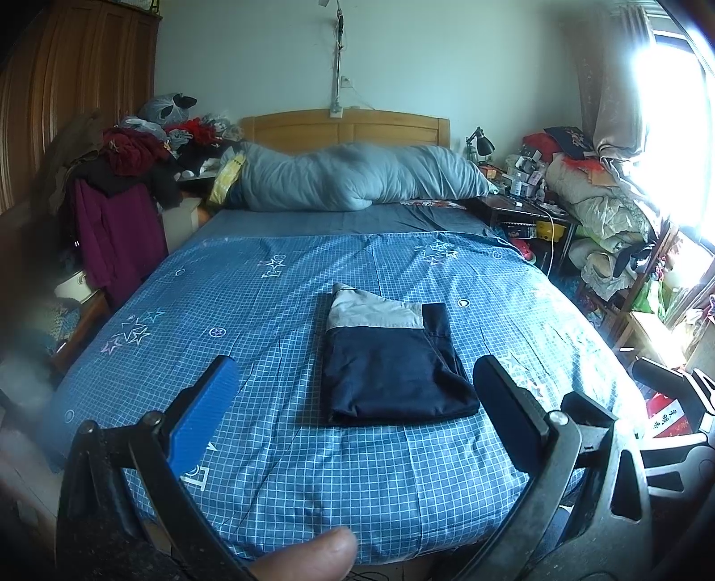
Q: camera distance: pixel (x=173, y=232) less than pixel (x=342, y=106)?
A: Yes.
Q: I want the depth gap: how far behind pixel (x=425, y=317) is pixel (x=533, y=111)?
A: 92 centimetres.
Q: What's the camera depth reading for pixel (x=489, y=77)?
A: 142 centimetres.
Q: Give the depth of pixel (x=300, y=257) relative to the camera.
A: 90 centimetres.
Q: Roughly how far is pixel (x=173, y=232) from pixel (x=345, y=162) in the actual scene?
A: 96 centimetres.
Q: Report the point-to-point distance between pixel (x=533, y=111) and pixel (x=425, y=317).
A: 218 centimetres.
